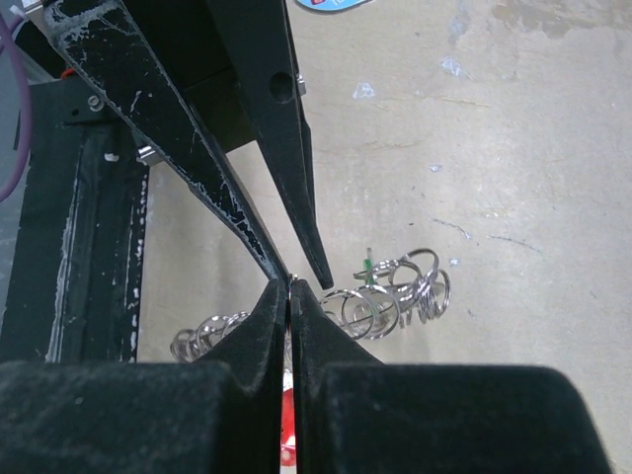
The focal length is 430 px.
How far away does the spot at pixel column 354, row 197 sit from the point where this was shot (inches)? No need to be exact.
13 inches

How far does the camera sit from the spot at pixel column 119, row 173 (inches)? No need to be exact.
14 inches

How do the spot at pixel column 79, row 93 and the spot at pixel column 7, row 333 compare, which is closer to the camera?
The spot at pixel column 7, row 333

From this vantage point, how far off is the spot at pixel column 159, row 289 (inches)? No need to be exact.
13 inches

